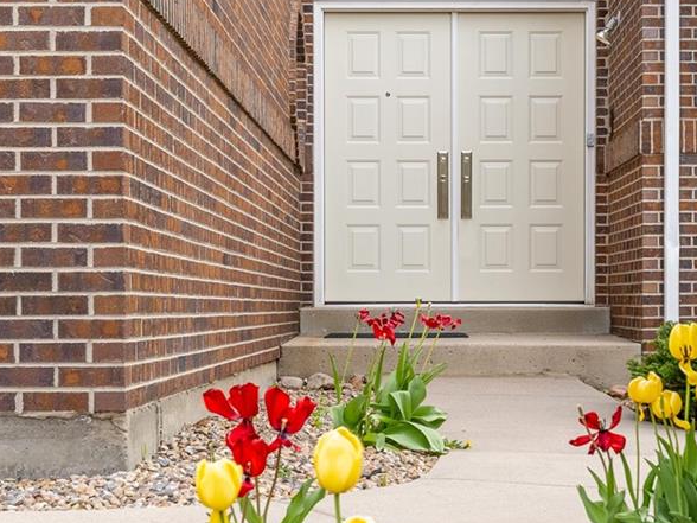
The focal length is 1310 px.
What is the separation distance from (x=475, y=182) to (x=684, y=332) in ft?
24.0

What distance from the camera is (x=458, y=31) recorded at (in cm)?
1030

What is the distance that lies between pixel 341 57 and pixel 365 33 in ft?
0.86

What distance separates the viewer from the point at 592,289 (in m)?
10.2

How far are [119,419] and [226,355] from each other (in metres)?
2.28

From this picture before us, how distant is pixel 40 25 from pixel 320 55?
5.72 metres

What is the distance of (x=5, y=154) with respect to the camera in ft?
15.6

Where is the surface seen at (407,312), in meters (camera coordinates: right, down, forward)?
(0.46, 0.40, 10.09)

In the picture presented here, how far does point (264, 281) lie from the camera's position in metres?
8.41

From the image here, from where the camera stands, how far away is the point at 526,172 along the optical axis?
10.3 meters

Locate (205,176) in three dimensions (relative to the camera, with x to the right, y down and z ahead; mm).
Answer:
(-668, -397, 6317)

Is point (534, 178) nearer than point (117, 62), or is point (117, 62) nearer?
point (117, 62)

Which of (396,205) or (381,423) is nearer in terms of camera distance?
(381,423)

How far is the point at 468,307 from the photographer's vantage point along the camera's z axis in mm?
10152

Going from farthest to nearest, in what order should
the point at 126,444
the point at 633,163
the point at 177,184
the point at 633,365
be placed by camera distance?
the point at 633,163 > the point at 633,365 > the point at 177,184 > the point at 126,444

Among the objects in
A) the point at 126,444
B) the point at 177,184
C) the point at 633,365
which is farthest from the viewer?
the point at 633,365

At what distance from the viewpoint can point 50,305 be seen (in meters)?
4.71

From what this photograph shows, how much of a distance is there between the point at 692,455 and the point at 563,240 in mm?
7188

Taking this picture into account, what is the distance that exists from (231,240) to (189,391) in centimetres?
144

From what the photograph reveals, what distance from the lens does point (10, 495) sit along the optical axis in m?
4.46

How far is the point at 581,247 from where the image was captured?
1018 cm

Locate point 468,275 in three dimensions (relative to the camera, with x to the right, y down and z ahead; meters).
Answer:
(0.94, 0.11, 10.23)

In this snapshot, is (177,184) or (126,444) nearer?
(126,444)
